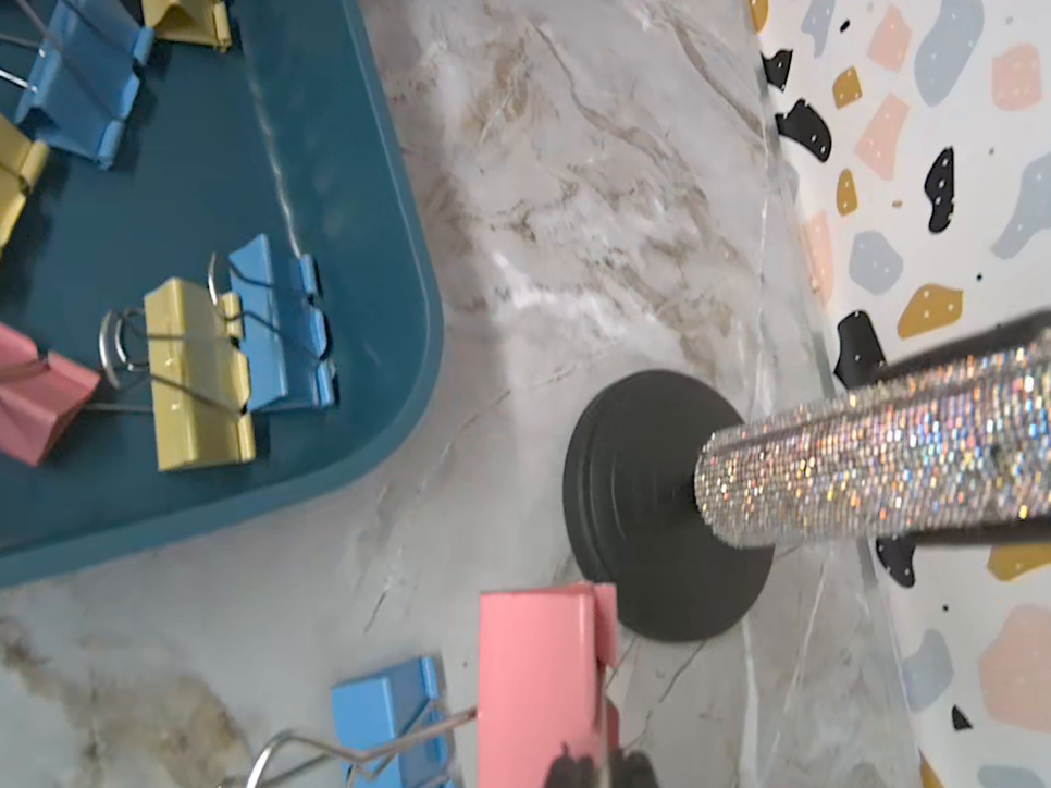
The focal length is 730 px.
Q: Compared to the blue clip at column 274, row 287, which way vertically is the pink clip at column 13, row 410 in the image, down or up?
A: Down
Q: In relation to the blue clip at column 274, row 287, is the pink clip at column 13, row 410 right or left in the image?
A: Left
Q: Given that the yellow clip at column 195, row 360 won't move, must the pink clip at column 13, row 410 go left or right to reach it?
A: Right
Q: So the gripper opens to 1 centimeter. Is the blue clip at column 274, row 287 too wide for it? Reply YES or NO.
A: YES
